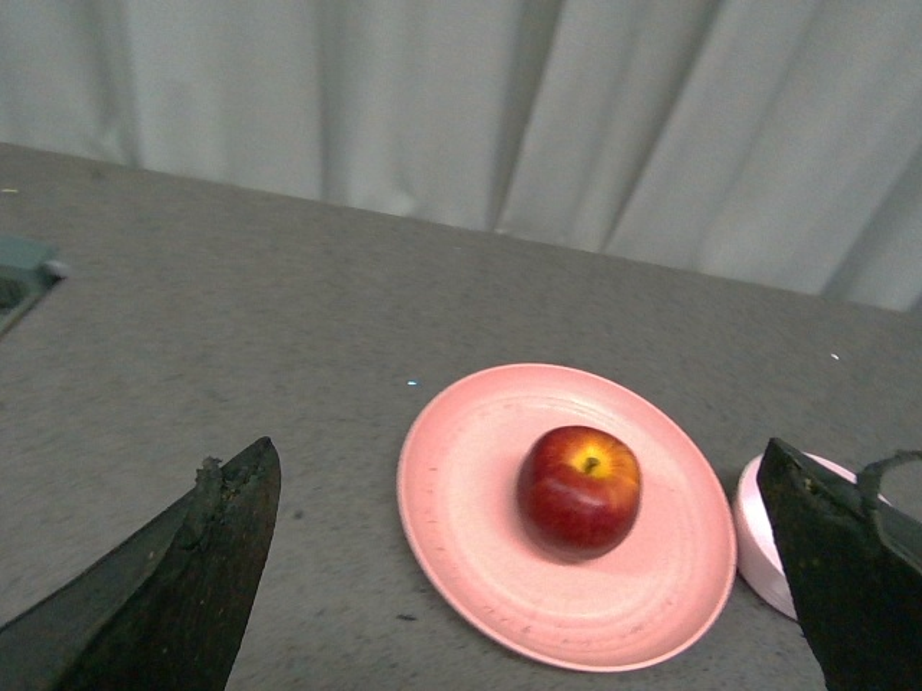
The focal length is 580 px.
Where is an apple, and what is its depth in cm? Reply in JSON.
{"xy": [578, 488], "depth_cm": 33.2}
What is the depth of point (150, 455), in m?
0.388
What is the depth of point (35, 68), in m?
0.582
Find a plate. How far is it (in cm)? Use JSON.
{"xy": [623, 611], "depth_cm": 35.7}
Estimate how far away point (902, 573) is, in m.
0.069
